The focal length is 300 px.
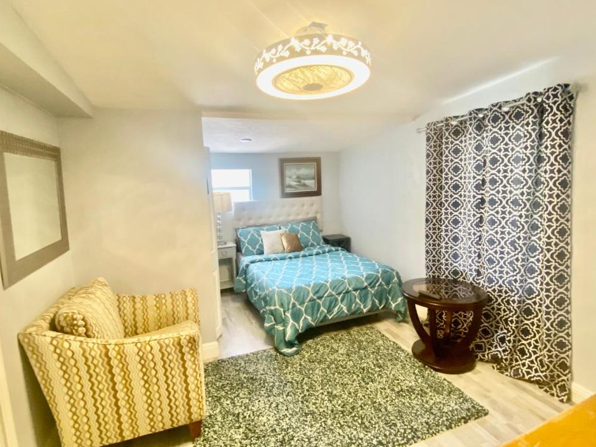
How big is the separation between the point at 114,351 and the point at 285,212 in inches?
133

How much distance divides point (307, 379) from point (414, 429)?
80 cm

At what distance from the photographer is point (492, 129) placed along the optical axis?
2.27 meters

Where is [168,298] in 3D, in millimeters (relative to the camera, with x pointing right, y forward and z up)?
(-1009, 2324, -586)

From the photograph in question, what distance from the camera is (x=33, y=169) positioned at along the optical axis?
1.78 m

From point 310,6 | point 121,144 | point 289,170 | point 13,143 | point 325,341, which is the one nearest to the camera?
point 310,6

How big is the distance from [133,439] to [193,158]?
202cm

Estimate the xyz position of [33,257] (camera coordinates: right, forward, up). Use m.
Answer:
(-1.50, 1.67, -0.19)

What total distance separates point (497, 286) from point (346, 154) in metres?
3.00

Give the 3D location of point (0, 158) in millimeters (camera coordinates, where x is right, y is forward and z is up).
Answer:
(-1465, 1440, 322)

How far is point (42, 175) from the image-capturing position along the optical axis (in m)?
1.90

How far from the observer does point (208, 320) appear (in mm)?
2715

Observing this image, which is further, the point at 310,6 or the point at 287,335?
the point at 287,335

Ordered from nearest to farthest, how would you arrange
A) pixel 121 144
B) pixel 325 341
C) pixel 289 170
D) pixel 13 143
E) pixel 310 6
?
pixel 310 6
pixel 13 143
pixel 121 144
pixel 325 341
pixel 289 170

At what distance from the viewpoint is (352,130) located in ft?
11.5

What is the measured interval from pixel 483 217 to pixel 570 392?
1262mm

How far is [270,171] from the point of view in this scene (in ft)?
15.5

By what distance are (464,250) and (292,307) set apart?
1589 millimetres

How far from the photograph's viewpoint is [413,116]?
3078 millimetres

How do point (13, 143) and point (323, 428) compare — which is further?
point (323, 428)

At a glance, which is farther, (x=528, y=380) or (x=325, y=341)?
(x=325, y=341)

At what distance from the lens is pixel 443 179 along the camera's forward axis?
275 cm

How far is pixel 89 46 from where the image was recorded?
1440 millimetres
